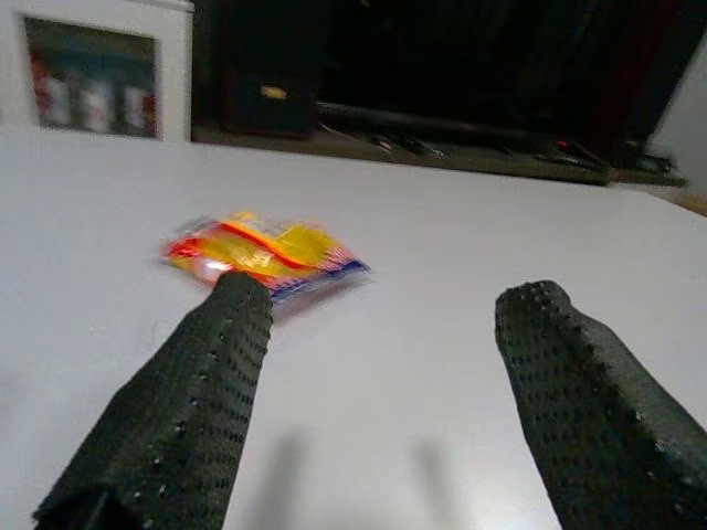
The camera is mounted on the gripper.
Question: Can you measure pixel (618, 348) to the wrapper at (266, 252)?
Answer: I get 10.3 inches.

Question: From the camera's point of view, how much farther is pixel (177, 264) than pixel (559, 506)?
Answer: Close to 9.0 inches.

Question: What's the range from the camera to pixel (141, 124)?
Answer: Depth: 39.8 inches.

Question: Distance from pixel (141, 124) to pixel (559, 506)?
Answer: Around 44.4 inches.

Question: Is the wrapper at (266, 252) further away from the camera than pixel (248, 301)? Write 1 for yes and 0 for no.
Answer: 1

